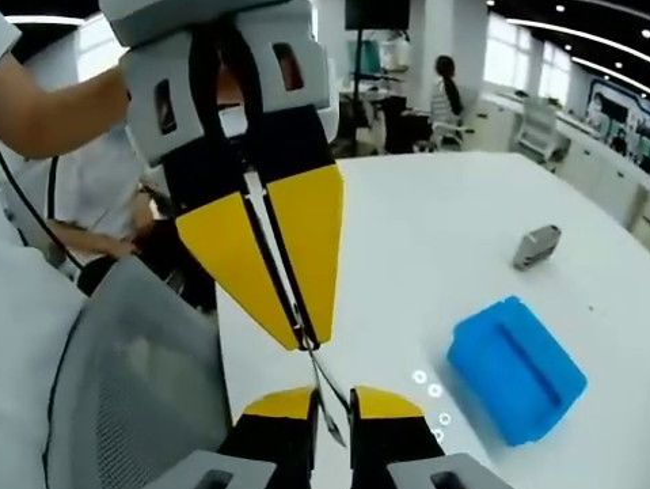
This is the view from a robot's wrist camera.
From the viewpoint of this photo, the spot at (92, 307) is 19.9 cm away.
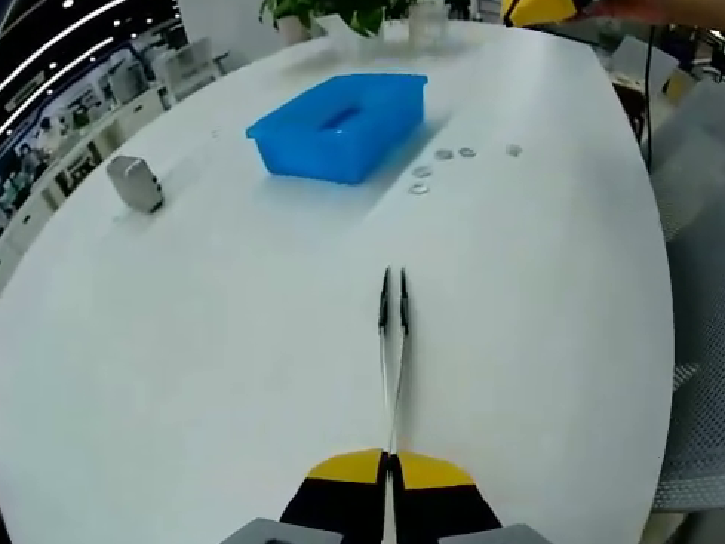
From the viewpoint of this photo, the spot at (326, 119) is 34.6 cm away.
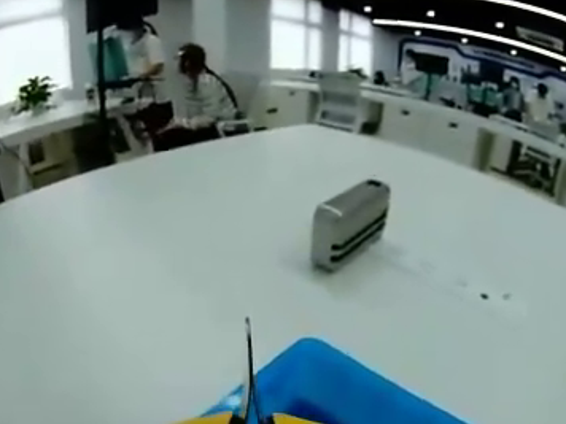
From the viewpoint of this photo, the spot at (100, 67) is 138.3 cm away.
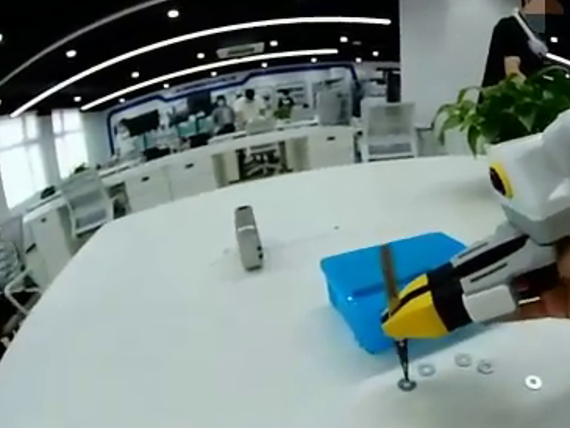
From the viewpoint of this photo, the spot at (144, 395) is 28.1 cm away.
